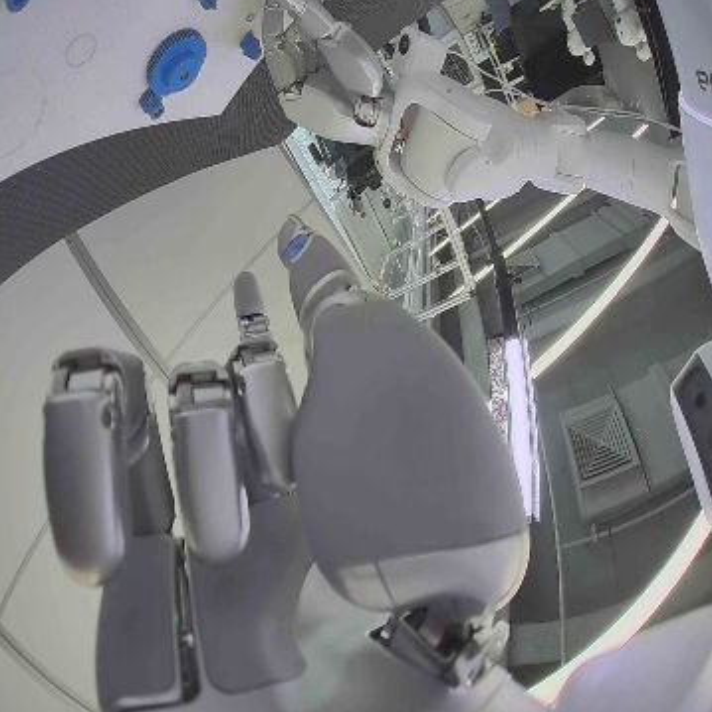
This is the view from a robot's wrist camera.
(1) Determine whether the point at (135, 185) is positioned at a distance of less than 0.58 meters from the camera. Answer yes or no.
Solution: yes
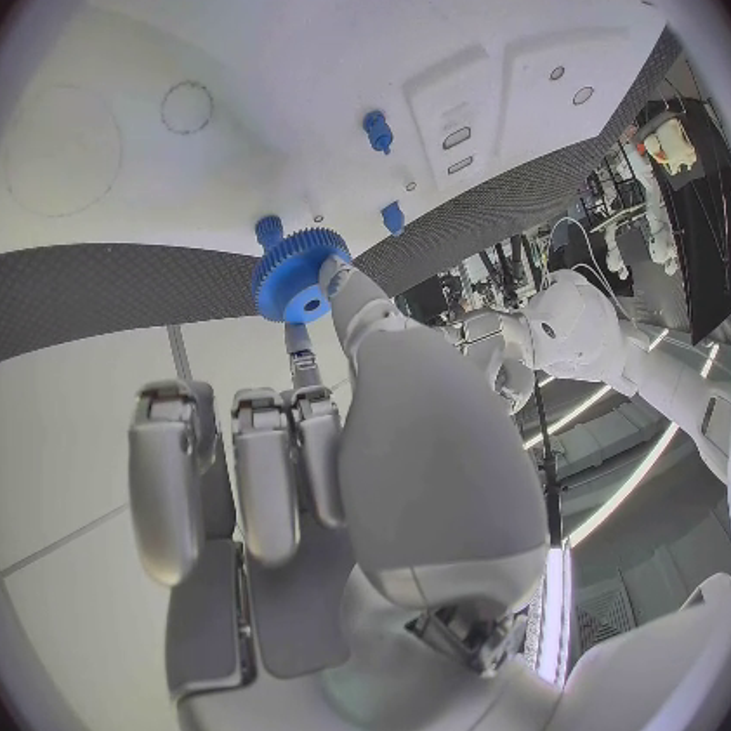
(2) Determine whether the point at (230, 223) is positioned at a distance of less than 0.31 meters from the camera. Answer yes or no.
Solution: yes
